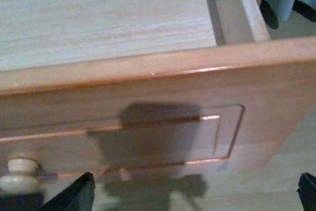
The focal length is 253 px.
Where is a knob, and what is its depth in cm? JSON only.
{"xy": [19, 174], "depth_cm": 16.3}
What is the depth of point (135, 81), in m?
0.112
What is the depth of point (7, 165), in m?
0.170
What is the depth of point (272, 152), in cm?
20.2
